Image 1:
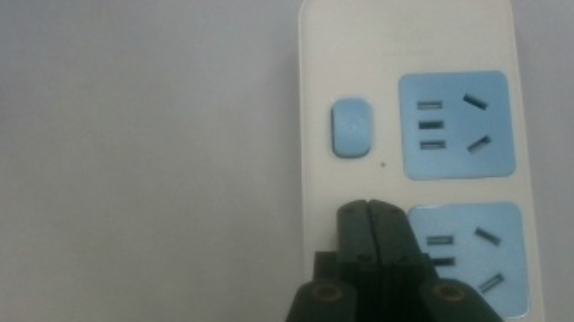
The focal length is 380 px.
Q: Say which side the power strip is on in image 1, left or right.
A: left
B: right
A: B
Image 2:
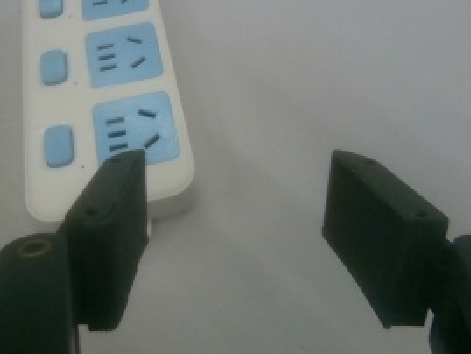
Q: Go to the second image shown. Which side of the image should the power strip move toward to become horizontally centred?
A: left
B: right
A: B
